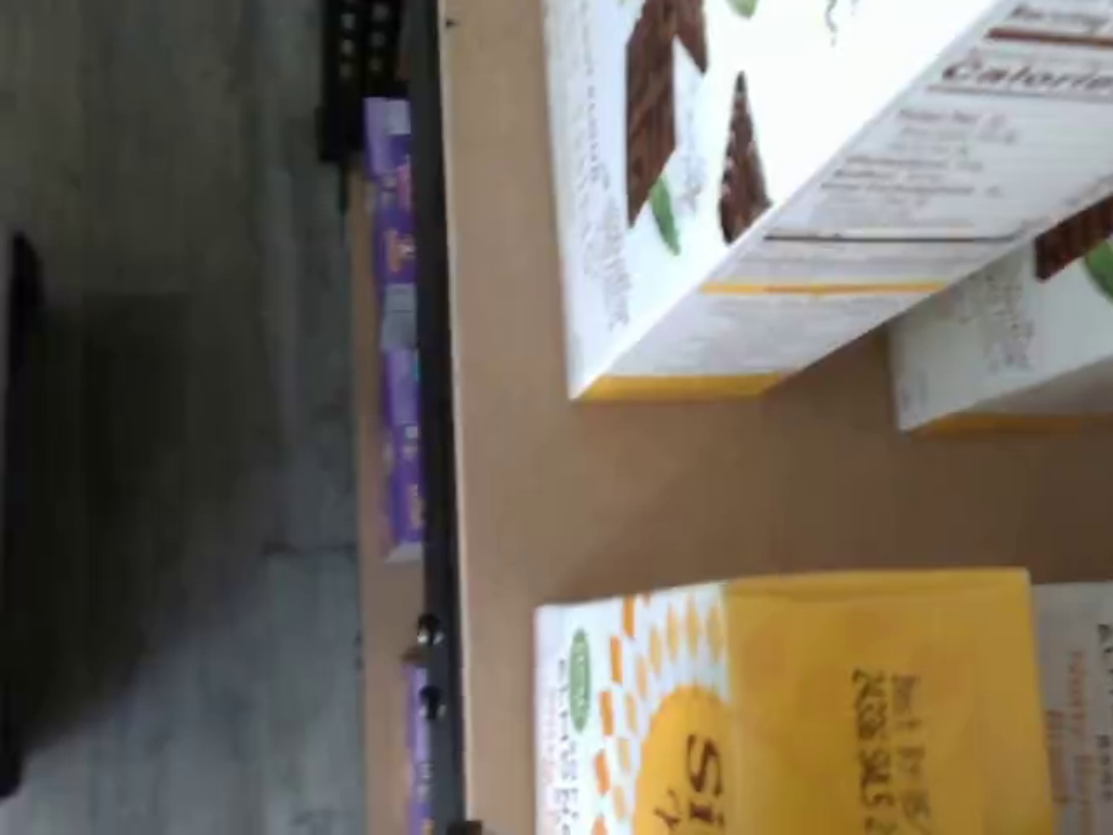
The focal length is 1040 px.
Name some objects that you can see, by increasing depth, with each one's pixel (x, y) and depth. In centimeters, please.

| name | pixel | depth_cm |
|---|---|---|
| yellow and white box | [886, 703] | 13.3 |
| yellow and white box | [745, 190] | 15.8 |
| yellow and white box | [1011, 345] | 24.5 |
| purple box | [418, 729] | 67.9 |
| purple box | [400, 373] | 72.6 |
| purple box | [386, 120] | 75.5 |

